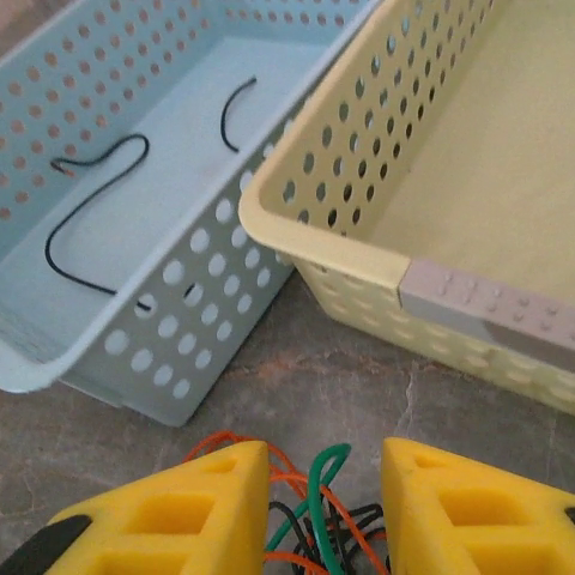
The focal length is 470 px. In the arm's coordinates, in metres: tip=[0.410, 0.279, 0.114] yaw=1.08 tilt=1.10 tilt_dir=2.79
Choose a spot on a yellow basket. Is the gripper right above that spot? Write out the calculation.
Yellow basket: pixel (488, 168)
Where the gripper would land: (389, 529)
Offset right in the picture ≈ 0.066 m
Offset up in the picture ≈ 0.161 m
Picture right, in the arm's axes = (cos(yaw), sin(yaw)) = (cos(1.08), sin(1.08)) = (0.471, 0.882)
Picture up, in the arm's axes = (-sin(yaw), cos(yaw)) = (-0.882, 0.471)
Move = offset right × picture right + offset up × picture up = 0.066 × (0.471, 0.882) + 0.161 × (-0.882, 0.471) = (-0.111, 0.134) m
New position = tip + move = (0.410, 0.279) + (-0.111, 0.134) = (0.299, 0.413) m
Length of the move = √((-0.111)² + 0.134²) = 0.174 m
Lined up (within 0.02 m)? 0.174 ≥ 0.02, so no
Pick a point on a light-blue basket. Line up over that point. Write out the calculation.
Light-blue basket: pixel (117, 68)
Where the gripper would land: (389, 529)
Offset right in the picture ≈ -0.156 m
Offset up in the picture ≈ 0.284 m
Picture right, in the arm's axes = (cos(yaw), sin(yaw)) = (cos(1.08), sin(1.08)) = (0.471, 0.882)
Picture up, in the arm's axes = (-sin(yaw), cos(yaw)) = (-0.882, 0.471)
Move = offset right × picture right + offset up × picture up = -0.156 × (0.471, 0.882) + 0.284 × (-0.882, 0.471) = (-0.324, -0.004) m
New position = tip + move = (0.410, 0.279) + (-0.324, -0.004) = (0.086, 0.275) m
Length of the move = √((-0.324)² + (-0.004)²) = 0.324 m
Lined up to begin with (within 0.02 m)? 0.324 ≥ 0.02, so no
